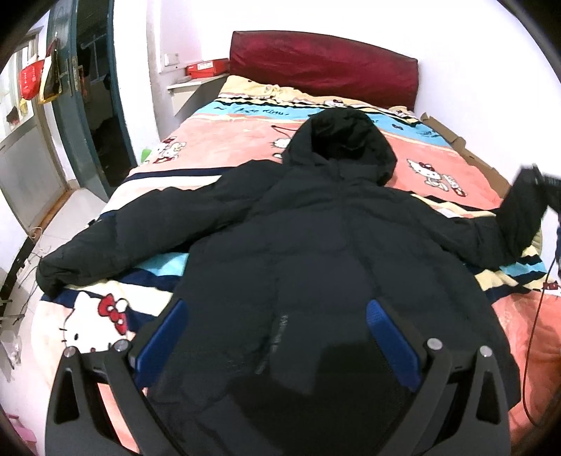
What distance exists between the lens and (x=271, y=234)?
335mm

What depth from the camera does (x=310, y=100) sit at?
1.168 metres

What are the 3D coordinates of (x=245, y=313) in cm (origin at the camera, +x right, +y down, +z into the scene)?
(-3.5, 8.4, 22.2)

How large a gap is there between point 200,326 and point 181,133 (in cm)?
80.0

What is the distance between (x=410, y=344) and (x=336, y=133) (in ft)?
1.835

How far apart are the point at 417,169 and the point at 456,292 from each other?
589 millimetres

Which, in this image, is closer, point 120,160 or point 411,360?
point 411,360

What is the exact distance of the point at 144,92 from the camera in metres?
0.837

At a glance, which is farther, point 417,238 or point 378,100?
point 378,100

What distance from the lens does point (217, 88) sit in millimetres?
1222

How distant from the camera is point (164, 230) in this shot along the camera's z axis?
12.32 inches

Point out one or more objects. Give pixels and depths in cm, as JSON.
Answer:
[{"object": "bed", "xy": [238, 140], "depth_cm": 65.7}]

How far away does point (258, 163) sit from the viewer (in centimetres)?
43.3

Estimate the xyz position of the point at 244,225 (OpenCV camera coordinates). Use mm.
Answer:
(-54, -17, 347)

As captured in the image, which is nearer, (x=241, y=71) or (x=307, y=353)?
(x=307, y=353)

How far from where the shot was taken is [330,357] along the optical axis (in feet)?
0.576

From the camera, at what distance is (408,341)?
0.067 meters

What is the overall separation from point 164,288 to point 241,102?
1.177m
